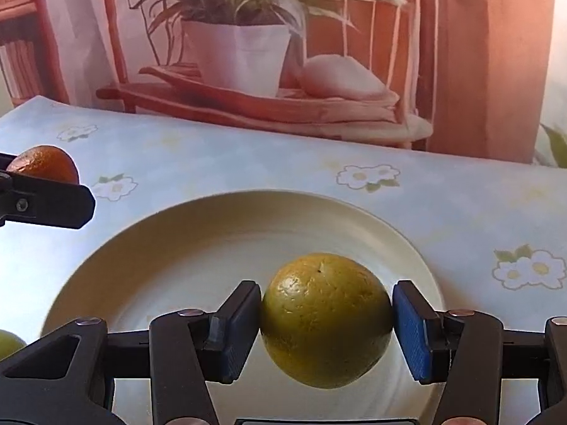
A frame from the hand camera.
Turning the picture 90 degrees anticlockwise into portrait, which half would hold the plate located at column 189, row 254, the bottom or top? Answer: Bottom
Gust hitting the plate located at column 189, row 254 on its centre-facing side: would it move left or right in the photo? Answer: Left
